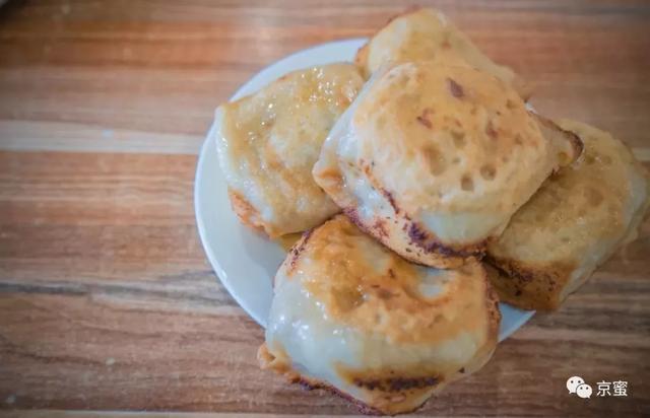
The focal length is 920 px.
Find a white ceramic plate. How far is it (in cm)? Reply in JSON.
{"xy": [246, 246], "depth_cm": 44.9}
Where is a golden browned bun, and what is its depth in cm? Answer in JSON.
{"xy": [439, 160], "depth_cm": 37.1}
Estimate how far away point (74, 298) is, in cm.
49.5
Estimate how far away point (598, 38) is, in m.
0.582
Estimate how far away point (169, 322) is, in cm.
48.5
